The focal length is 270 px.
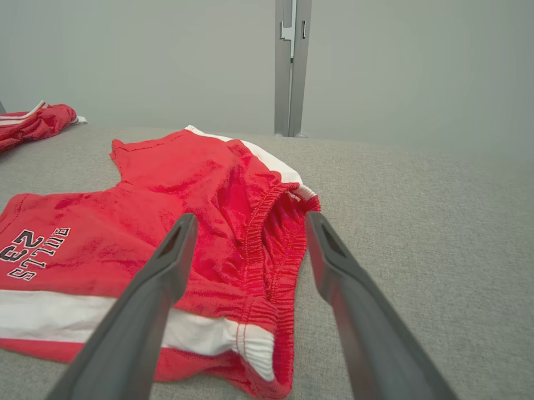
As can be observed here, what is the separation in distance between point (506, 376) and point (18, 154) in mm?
578

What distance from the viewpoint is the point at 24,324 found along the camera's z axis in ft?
0.544

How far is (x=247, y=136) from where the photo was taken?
43.5cm

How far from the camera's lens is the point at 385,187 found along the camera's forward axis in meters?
0.305

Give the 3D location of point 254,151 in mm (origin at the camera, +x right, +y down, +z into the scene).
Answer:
(-15, -60, 338)

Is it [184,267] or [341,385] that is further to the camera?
[341,385]

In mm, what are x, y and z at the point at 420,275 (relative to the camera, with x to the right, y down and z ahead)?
(114, 56, 214)

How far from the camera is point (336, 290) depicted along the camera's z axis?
79 millimetres

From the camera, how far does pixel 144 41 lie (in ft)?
2.104

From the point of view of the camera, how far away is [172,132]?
44.1cm

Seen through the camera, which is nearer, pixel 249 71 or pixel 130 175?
pixel 130 175

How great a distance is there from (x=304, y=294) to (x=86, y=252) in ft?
0.568

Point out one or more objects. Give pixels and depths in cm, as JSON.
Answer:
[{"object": "shorts", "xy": [152, 222], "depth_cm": 23.0}]

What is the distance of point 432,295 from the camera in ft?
0.658

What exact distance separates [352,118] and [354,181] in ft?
1.389

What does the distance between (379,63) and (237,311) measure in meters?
0.637

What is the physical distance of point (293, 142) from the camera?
0.409m

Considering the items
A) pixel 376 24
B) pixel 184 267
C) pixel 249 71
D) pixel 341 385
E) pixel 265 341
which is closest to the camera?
pixel 184 267
